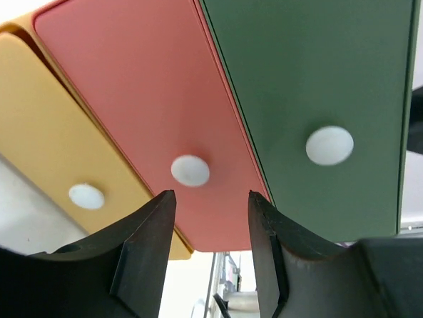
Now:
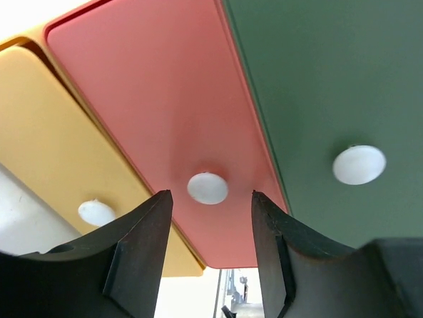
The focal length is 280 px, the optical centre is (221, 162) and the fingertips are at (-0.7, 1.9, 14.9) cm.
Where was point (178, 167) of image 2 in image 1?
[163, 151]
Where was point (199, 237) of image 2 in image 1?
[185, 220]
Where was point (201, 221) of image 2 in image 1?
[186, 204]
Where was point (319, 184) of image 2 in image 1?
[294, 164]
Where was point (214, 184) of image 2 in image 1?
[196, 166]
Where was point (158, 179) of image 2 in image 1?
[146, 166]
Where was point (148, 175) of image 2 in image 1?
[136, 162]
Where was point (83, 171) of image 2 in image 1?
[73, 156]
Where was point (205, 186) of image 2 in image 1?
[188, 168]
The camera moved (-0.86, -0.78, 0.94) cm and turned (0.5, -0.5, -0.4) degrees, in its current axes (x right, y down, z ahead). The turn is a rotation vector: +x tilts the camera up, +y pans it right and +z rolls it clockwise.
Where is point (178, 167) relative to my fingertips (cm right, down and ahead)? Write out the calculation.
Same point in image 1: (163, 151)
Lens distortion: small
Without the rotation = (163, 151) rotated by (-0.5, 0.5, 0.4) degrees = (166, 153)
Disparity in y = 153 - 167 = -14 px
Pixels from centre = 153 - 162 = -9 px
Depth = (focal length × move down - pixels from centre × move ahead) / disparity = (280 × (-0.78) - (-9) × 0.94) / (-14) = (-218.4 - (-8.46)) / (-14) = -209.94 / (-14) = 15.0 cm
Right of the camera = (x - centre x) × depth / focal length = (178 - 221) × 15.0 / 280 = -2.3 cm
Down from the camera = (y - centre y) × depth / focal length = (167 - 162) × 15.0 / 280 = 0.3 cm
From the fingertips = (right, down, depth) - fingertips = (-2.3, 0.3, 15.0) - (-0.7, 1.9, 14.9) = (-1.6, -1.6, 0.1) cm
Is that point where the fingertips would close? maybe
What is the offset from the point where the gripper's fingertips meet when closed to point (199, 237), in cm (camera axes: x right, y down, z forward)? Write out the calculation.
Same point in image 1: (185, 220)
Lens distortion: small
Without the rotation = (185, 220) rotated by (-0.5, 0.5, 0.4) degrees = (187, 222)
Disparity in y = 222 - 237 = -15 px
Pixels from centre = 222 - 162 = 60 px
Depth = (focal length × move down - pixels from centre × move ahead) / disparity = (280 × (-0.78) - 60 × 0.94) / (-15) = (-218.4 - 56.4) / (-15) = -274.8 / (-15) = 18.3 cm
Right of the camera = (x - centre x) × depth / focal length = (199 - 221) × 18.3 / 280 = -1.4 cm
Down from the camera = (y - centre y) × depth / focal length = (237 - 162) × 18.3 / 280 = 4.9 cm
From the fingertips = (right, down, depth) - fingertips = (-1.4, 4.9, 18.3) - (-0.7, 1.9, 14.9) = (-0.7, 3.0, 3.4) cm
Is that point where the fingertips would close? no
